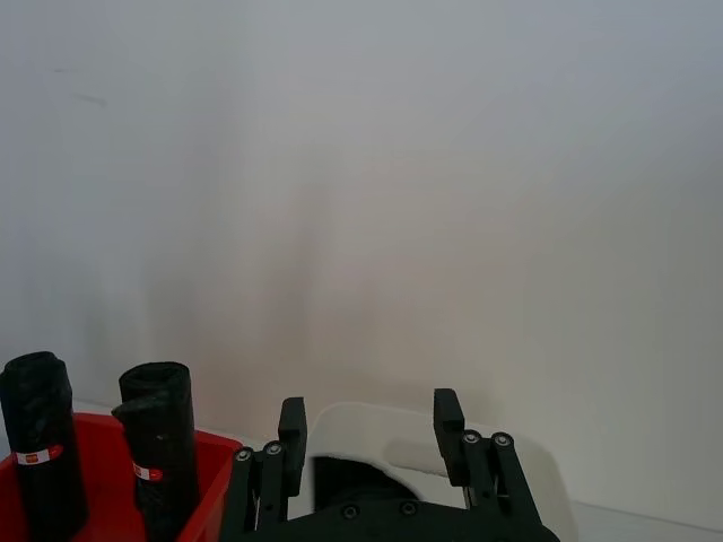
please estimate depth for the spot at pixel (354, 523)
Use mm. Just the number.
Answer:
109
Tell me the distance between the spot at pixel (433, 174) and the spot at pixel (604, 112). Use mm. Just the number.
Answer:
140
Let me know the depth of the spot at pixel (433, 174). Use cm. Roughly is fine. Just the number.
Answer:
38
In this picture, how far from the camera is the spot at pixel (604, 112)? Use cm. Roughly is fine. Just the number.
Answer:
34
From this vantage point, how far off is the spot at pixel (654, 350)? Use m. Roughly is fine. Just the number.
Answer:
0.39
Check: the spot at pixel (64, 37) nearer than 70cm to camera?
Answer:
Yes.
